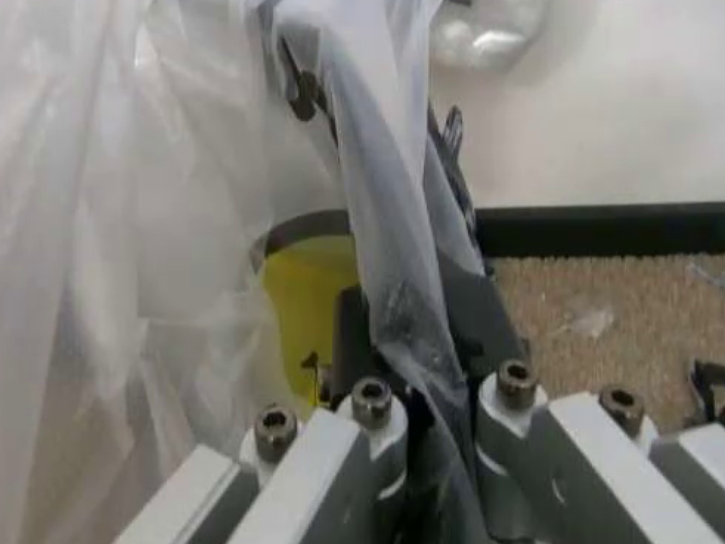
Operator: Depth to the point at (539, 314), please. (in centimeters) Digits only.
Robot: 47.2
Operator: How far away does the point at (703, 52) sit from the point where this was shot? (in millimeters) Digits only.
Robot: 366
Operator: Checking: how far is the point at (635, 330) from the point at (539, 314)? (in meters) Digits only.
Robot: 0.086
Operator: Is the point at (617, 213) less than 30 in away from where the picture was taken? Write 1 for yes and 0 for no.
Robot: 1
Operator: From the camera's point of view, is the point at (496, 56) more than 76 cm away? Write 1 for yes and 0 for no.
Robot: 0
